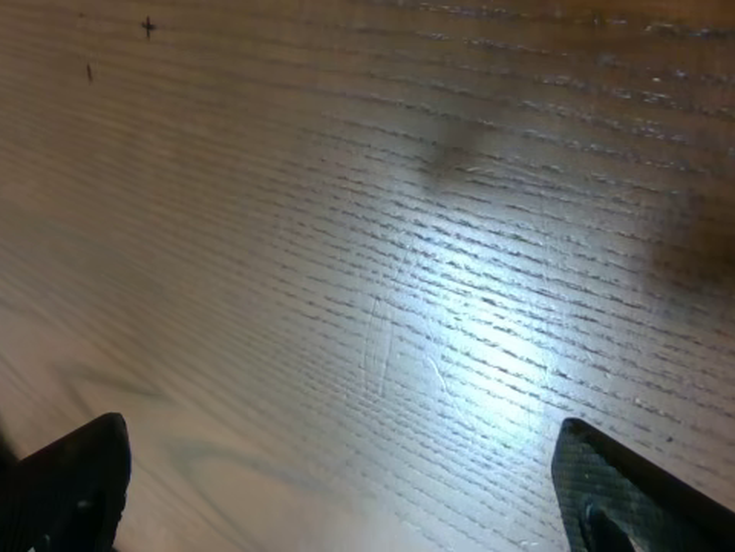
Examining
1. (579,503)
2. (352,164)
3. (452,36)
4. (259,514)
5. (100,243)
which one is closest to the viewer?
(579,503)

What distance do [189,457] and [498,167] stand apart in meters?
0.213

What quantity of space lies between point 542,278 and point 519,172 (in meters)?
0.027

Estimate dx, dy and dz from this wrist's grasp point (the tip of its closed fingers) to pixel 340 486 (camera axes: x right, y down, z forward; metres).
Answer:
(-0.005, 0.048, 0.100)

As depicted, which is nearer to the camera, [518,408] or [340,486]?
[518,408]

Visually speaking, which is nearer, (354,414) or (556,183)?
(556,183)

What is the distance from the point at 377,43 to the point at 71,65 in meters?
0.128

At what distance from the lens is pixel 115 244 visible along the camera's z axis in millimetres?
207

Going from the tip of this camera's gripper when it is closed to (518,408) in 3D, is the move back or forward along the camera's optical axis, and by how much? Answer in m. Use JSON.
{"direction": "forward", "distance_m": 0.046}

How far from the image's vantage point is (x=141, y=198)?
7.33 inches

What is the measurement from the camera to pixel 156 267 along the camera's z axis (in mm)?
198

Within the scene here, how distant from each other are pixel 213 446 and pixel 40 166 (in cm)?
15.0

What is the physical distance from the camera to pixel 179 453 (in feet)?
0.824

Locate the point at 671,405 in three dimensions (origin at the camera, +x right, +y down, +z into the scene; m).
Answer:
(0.071, 0.030, 0.120)

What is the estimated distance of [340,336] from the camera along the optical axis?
164 mm

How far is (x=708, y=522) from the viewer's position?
6.2 centimetres

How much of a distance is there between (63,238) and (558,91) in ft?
0.726

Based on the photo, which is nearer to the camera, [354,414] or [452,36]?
[452,36]

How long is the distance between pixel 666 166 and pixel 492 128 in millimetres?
36

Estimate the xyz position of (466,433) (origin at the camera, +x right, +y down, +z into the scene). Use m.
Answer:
(0.030, 0.048, 0.154)

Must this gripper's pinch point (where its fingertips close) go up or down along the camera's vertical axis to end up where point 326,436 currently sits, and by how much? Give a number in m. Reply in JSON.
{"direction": "down", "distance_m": 0.026}

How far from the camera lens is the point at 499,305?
0.131 metres

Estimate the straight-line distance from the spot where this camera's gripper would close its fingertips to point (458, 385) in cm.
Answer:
6.2

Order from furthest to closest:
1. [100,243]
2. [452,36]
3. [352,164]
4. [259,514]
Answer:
[259,514] → [100,243] → [352,164] → [452,36]

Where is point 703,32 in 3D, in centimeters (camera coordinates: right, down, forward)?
(6.0, -4.3, 9.1)

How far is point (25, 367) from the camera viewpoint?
0.312 meters

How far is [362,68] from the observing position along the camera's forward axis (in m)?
0.124
